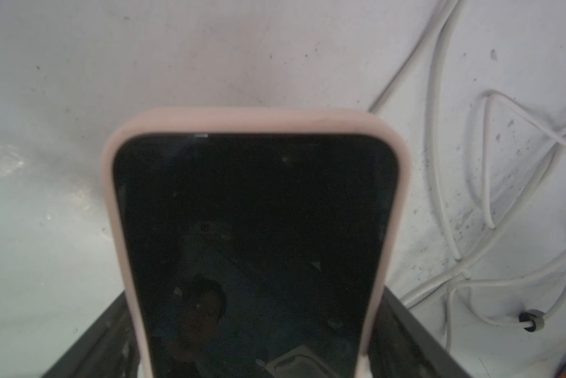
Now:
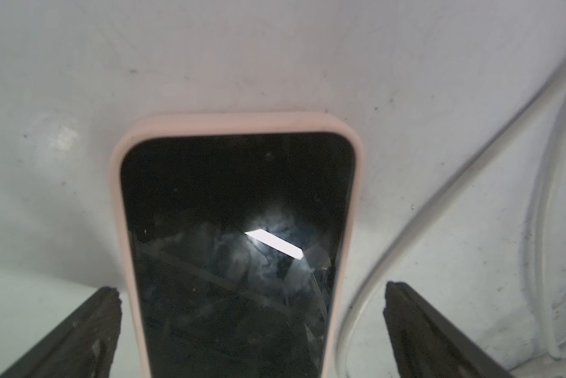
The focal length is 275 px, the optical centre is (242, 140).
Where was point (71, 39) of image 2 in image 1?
out of view
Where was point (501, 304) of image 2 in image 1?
[418, 226]
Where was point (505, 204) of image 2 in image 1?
[407, 136]
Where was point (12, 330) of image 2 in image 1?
[12, 257]
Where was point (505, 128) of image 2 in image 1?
[397, 74]
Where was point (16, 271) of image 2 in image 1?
[21, 195]
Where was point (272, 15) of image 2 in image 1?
out of view
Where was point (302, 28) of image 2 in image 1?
out of view
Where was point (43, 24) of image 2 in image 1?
out of view
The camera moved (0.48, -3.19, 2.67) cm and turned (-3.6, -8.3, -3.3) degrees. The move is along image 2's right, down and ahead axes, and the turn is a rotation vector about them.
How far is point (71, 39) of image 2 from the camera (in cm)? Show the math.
In image 1: out of view, so can't triangulate
Depth ≈ 6.8 cm
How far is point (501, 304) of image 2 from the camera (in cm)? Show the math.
In image 1: (418, 226)
Lens distortion: small, but non-square pixels can throw off triangulation
Depth ≈ 15.0 cm
